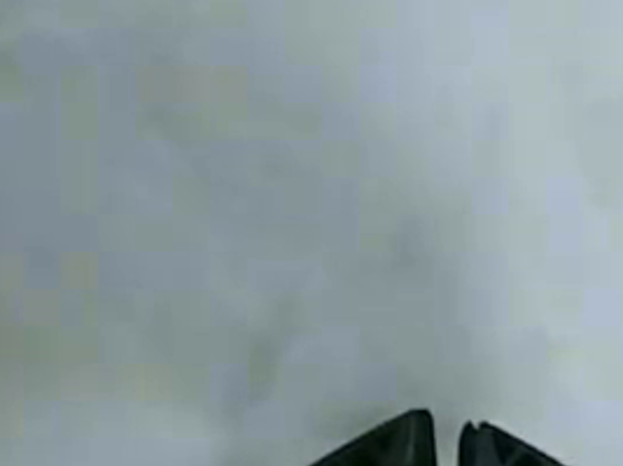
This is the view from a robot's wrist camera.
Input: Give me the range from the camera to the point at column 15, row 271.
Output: 5.0 in
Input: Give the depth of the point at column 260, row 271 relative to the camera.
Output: 4.8 in
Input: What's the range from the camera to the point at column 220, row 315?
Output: 4.9 in
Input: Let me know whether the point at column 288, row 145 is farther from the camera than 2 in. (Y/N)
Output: Y
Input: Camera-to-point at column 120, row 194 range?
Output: 4.8 in
